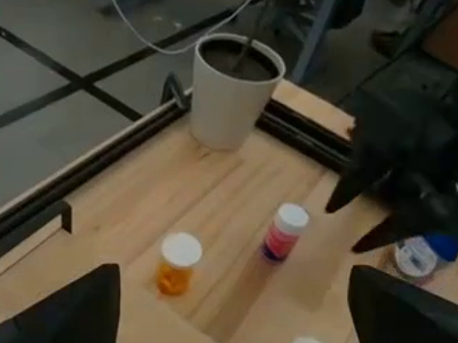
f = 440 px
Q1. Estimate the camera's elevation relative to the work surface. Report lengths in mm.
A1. The camera is at 436 mm.

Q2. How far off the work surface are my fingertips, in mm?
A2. The drop is 348 mm.

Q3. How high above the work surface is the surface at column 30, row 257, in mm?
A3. Its height is 139 mm.

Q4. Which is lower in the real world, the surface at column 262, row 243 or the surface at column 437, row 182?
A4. The surface at column 262, row 243 is lower.

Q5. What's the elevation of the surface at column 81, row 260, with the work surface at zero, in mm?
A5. Its height is 140 mm.

